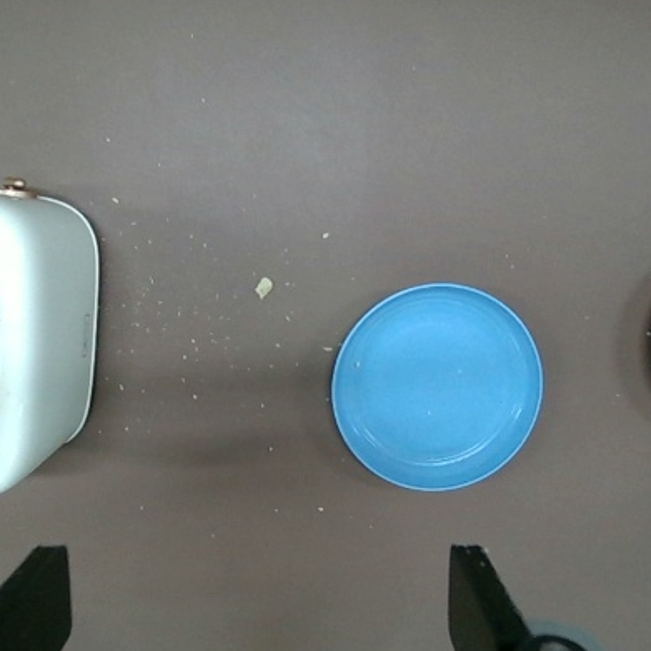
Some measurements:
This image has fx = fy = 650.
Because of the toaster, which side of the frame is the risky lane, left or right? Answer: Left
Which way does the toaster travel if it's shoved inward, toward the photo's middle, left or right? Answer: Right
